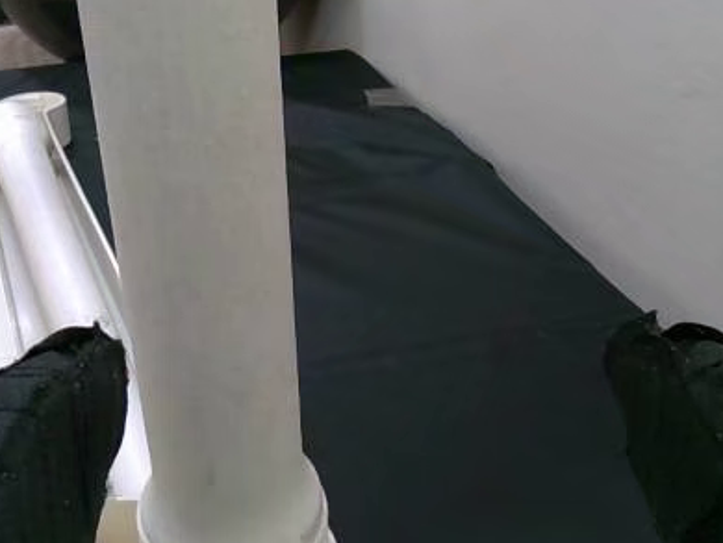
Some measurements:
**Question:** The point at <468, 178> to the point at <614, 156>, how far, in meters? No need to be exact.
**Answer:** 0.11

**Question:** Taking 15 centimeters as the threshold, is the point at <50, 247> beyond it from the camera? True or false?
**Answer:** true

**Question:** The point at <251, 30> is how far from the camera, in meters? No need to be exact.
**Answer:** 0.13

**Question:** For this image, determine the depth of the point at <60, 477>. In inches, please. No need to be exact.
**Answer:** 3

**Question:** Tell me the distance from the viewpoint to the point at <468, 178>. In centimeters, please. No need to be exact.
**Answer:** 51

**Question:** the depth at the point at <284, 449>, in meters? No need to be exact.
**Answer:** 0.17

